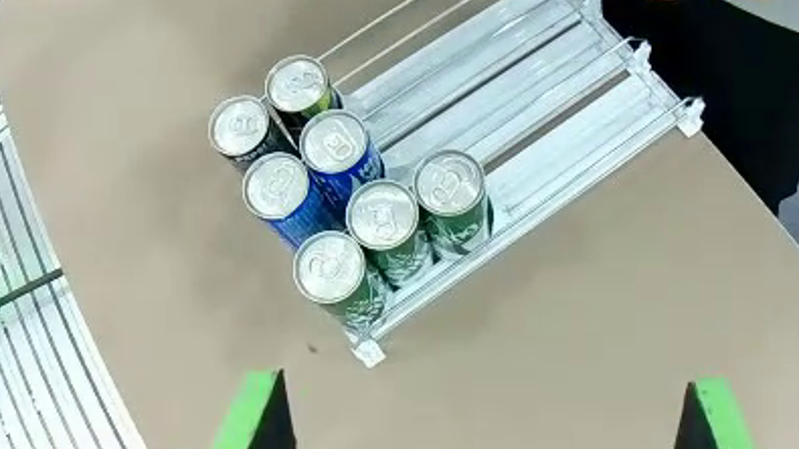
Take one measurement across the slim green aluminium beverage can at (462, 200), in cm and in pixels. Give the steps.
Actual size ~ 4.6 cm
Opposite edges: (424, 212), (485, 193)
Apparent size = sqrt((485 - 424)**2 + (212 - 193)**2) = 64 px
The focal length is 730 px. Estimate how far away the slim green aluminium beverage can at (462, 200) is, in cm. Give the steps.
Distance = focal length * actual size / apparent size = 730 * 4.6 / 64 = 52.5 cm
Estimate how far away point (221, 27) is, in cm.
74.5
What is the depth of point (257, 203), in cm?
52.0
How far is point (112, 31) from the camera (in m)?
0.76
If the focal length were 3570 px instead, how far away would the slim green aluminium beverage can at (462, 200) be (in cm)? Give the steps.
Distance = focal length * actual size / apparent size = 3570 * 4.6 / 64 = 256.6 cm
